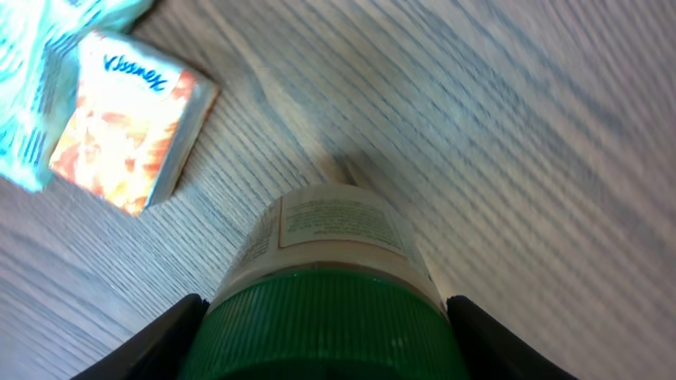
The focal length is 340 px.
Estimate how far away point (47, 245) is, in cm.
20.5
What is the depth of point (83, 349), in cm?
22.4
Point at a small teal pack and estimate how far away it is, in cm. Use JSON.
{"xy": [45, 25], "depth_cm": 14.4}
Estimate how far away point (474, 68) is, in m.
0.17
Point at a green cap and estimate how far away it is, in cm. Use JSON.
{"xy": [320, 323], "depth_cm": 6.2}
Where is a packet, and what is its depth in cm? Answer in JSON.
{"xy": [146, 96], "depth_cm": 14.9}
